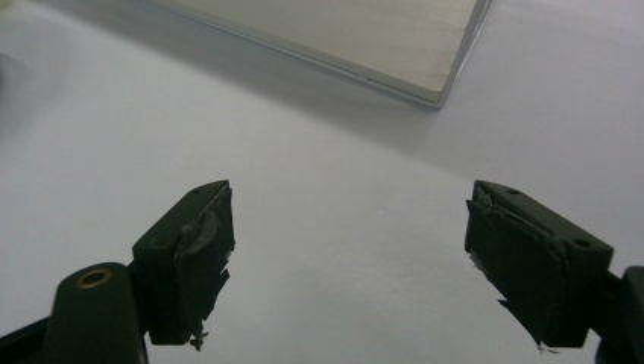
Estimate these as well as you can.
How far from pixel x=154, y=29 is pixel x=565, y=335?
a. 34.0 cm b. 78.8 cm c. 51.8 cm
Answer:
a.
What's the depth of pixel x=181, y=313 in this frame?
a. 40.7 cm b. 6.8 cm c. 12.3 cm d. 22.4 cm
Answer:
b.
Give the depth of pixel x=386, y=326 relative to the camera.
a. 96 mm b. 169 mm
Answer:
b.
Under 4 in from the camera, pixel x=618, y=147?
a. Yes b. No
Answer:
b.
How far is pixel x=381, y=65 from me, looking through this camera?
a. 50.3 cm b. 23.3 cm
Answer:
b.
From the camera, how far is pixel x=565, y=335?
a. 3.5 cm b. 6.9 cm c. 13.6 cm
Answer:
b.
